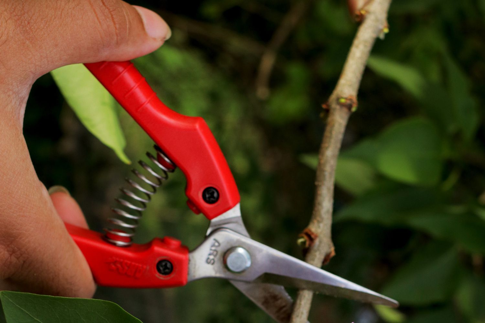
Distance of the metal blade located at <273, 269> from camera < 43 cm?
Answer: yes
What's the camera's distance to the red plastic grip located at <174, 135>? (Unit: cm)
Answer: 24.1 cm
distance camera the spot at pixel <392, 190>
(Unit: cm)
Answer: 34.2 cm
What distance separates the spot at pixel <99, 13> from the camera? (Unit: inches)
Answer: 8.6 in
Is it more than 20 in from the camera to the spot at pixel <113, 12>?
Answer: no
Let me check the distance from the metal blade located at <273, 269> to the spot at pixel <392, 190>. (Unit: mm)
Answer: 115 mm
